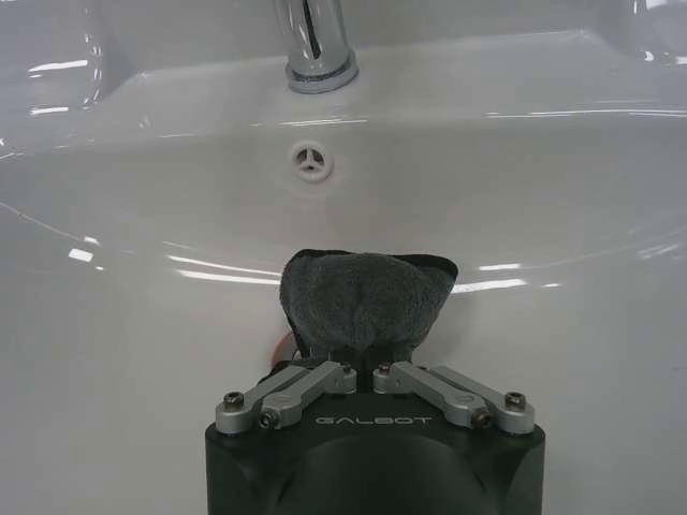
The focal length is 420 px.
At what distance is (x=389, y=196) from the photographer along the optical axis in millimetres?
271

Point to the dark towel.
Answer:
[363, 300]

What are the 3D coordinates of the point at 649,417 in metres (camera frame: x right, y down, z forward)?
(0.162, 0.082, 0.215)

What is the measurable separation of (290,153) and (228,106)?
0.06 m

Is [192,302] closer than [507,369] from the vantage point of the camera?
No

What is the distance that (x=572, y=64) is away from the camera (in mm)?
247

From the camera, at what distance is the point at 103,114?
0.975ft

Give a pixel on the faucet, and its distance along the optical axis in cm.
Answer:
(315,43), 25.0 cm

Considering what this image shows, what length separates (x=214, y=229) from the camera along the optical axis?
0.994 ft

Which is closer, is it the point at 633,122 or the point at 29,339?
the point at 633,122

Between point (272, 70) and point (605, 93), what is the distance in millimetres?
206

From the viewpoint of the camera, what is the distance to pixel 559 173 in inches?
9.41

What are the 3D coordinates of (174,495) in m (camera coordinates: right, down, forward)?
(-0.098, 0.141, 0.249)

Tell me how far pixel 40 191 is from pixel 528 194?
0.32 metres

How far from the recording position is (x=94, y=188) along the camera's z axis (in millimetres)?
282

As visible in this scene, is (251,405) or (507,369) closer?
(251,405)

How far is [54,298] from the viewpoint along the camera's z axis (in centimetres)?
31.0

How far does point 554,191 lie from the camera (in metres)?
0.25

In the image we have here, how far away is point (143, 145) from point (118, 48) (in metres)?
0.10
